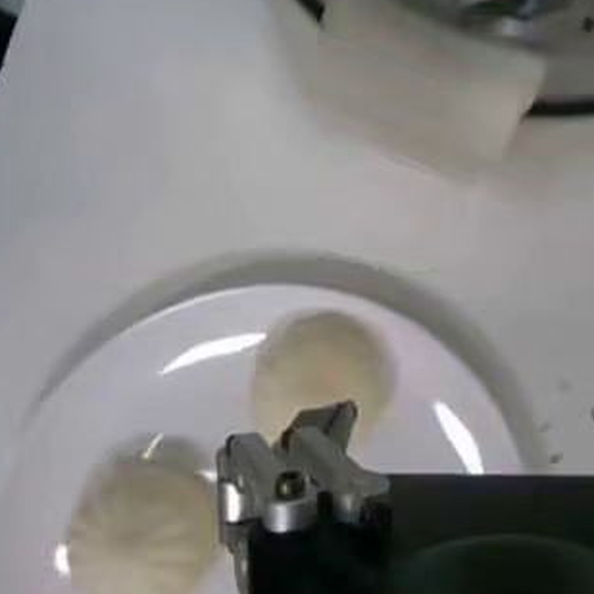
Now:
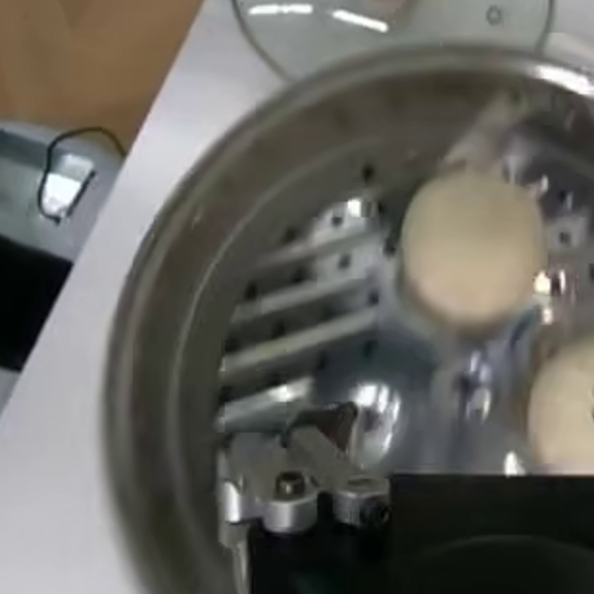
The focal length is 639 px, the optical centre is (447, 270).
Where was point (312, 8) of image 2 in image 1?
out of view
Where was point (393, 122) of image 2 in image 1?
out of view
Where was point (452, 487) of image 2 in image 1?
on the gripper
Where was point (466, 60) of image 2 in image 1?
out of view
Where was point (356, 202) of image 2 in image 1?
out of view
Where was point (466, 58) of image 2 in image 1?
out of view
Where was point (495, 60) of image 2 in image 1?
out of view
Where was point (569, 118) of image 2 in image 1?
out of view
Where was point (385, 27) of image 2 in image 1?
out of view
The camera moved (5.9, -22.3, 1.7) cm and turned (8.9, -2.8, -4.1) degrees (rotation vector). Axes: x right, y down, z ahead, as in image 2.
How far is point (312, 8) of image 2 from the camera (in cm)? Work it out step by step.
Match in image 1: out of view, so can't triangulate
Depth by eye ≈ 53.3 cm
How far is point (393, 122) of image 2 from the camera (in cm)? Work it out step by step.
Match in image 1: out of view, so can't triangulate
Depth by eye ≈ 33.1 cm
